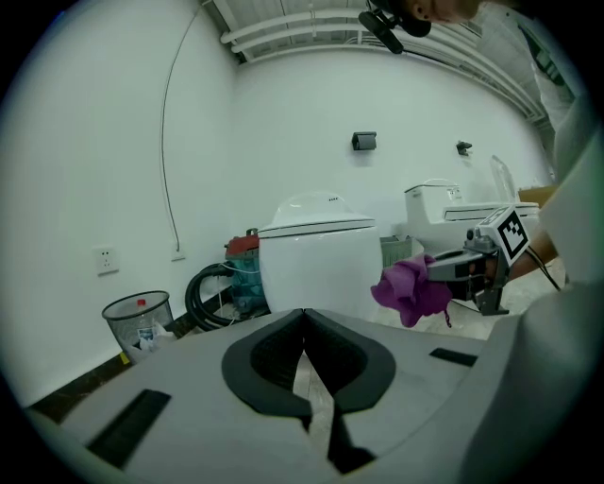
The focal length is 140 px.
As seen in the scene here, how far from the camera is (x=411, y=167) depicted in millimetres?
943

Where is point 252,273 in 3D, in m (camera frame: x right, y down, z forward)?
(-0.262, 0.177, 0.727)

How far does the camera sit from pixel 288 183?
1.09 m

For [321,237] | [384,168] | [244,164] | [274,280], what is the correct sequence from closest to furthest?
1. [321,237]
2. [274,280]
3. [384,168]
4. [244,164]

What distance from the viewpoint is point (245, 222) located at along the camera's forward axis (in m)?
1.16

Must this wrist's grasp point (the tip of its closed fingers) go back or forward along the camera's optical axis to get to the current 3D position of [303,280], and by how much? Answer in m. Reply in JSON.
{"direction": "forward", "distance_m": 0.181}

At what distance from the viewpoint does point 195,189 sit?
72.7cm

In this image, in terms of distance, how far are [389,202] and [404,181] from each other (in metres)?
0.23

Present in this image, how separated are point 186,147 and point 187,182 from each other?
0.740 feet

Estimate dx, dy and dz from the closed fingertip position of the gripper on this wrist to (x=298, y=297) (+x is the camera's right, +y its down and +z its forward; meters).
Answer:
(-0.014, 0.071, 0.189)

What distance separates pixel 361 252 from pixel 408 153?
1269 mm

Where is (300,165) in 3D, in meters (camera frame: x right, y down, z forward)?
(-0.007, -0.598, 1.065)

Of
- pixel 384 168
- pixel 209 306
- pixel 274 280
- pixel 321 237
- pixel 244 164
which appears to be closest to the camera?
pixel 321 237

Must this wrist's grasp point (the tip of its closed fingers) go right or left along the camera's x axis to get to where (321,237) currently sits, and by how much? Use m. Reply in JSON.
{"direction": "right", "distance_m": 0.031}

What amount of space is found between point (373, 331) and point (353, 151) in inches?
49.81

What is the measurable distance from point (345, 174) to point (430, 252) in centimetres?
80.8

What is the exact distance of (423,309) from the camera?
18.2cm

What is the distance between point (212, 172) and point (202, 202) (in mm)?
272

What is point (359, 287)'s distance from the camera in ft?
0.96

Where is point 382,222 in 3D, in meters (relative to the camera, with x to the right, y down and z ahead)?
(0.630, -0.139, 1.014)

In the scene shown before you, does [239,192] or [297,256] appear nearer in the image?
[297,256]

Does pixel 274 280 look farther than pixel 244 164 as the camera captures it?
No

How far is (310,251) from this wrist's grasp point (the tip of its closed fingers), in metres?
0.17

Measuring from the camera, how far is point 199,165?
0.75 m

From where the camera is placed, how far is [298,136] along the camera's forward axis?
1042 millimetres

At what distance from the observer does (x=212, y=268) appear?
71.8cm

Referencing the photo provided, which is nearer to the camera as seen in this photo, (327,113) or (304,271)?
(304,271)
